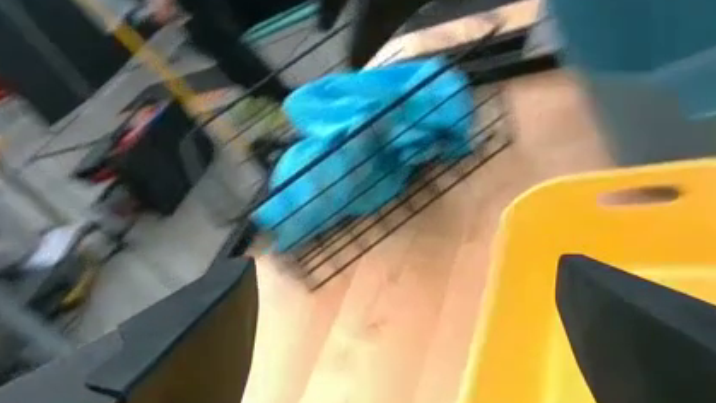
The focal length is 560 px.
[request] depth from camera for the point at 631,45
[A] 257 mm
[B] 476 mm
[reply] B
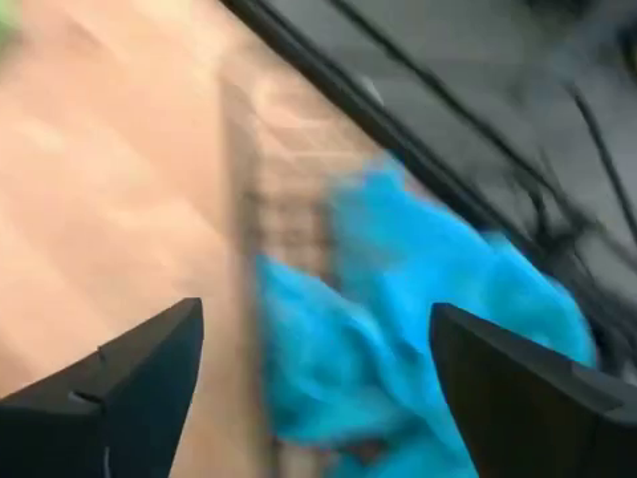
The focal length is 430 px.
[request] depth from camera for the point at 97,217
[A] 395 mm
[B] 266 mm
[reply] B
